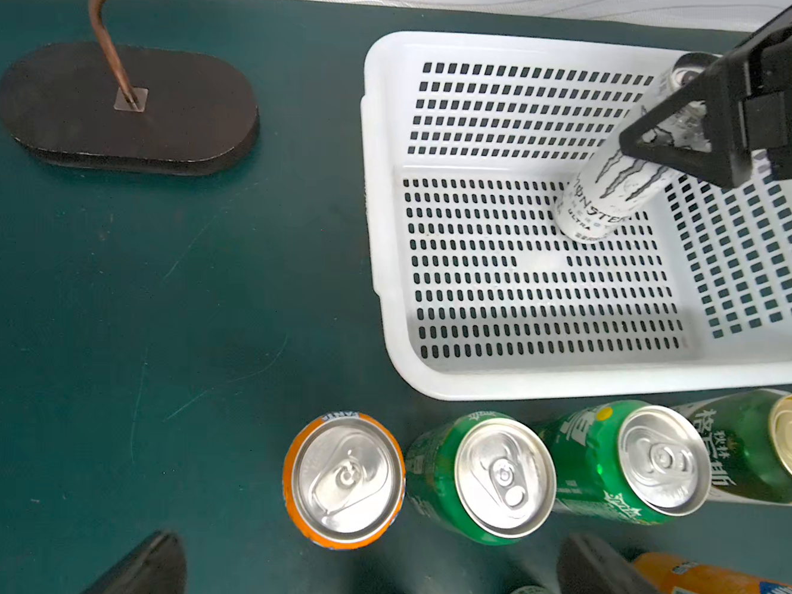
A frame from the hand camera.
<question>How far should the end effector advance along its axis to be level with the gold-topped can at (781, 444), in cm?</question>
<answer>Around 11.5cm.</answer>
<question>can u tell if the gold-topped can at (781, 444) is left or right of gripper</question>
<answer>Right.</answer>
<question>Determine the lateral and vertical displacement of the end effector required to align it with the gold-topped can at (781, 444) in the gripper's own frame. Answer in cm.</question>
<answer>23.5cm to the right, 7.0cm down.</answer>
